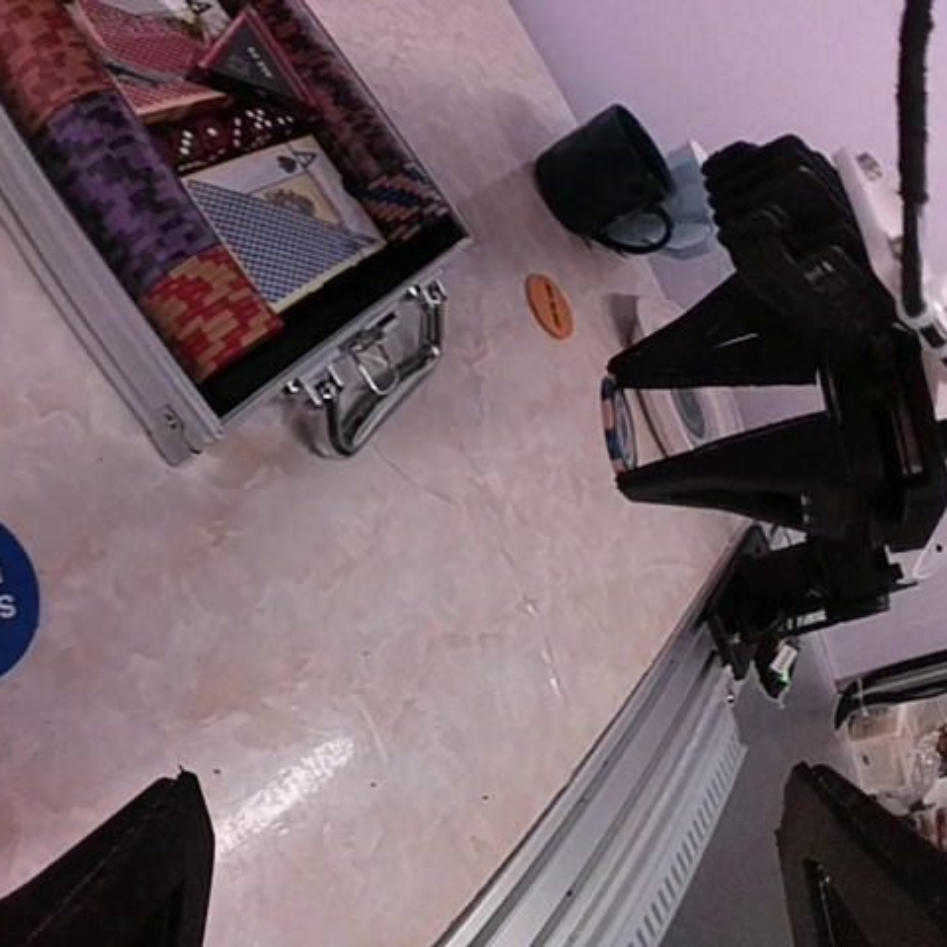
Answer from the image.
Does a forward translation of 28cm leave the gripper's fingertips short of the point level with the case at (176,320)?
No.
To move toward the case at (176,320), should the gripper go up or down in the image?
Up.
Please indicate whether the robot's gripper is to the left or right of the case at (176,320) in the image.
Right.
